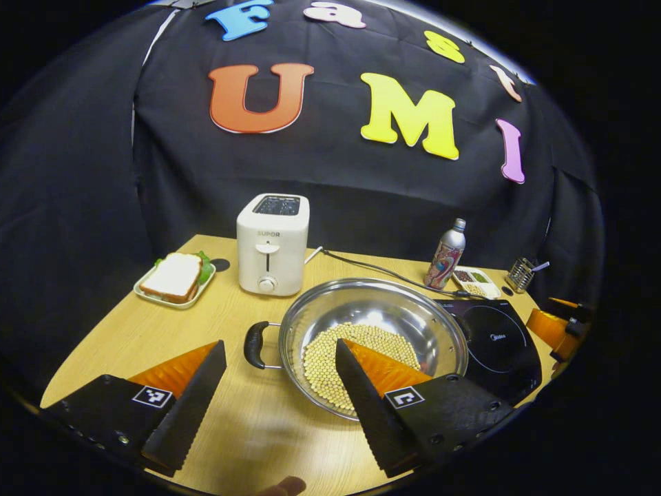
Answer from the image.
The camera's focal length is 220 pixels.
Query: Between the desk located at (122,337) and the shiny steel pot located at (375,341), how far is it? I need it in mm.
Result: 388 mm.
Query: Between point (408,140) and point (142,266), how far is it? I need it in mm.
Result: 952 mm.
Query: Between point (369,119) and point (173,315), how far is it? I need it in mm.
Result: 716 mm.
